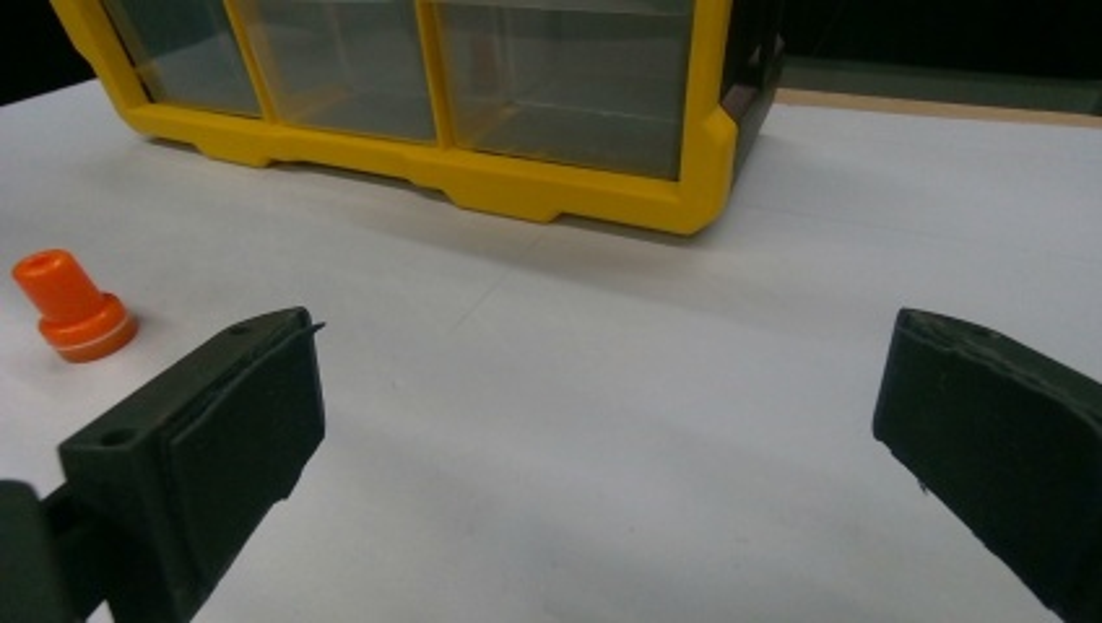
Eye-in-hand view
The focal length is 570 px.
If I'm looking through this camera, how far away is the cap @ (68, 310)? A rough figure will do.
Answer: 0.20 metres
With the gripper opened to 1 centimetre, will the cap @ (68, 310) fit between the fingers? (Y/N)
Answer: N
